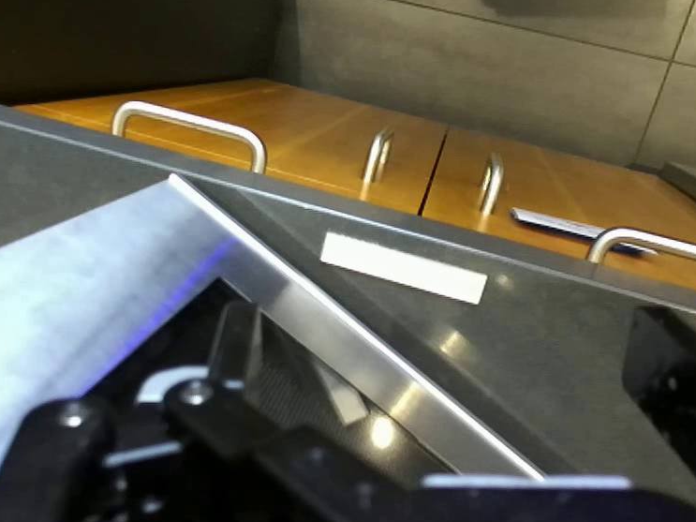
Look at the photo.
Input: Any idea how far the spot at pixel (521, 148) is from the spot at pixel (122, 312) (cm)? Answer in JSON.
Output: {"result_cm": 83.6}
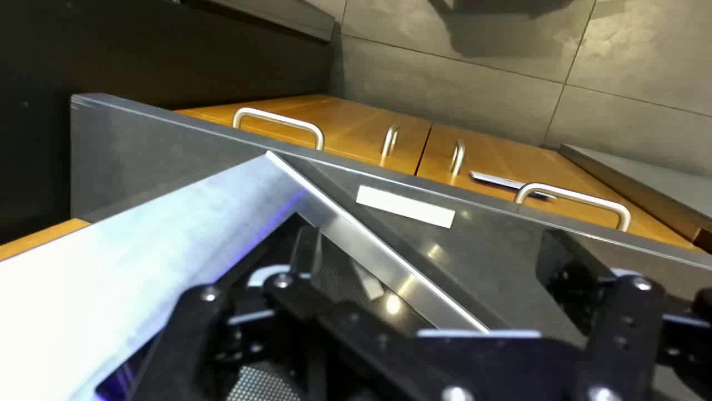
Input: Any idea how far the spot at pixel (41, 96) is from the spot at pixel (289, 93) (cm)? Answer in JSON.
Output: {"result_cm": 60.2}
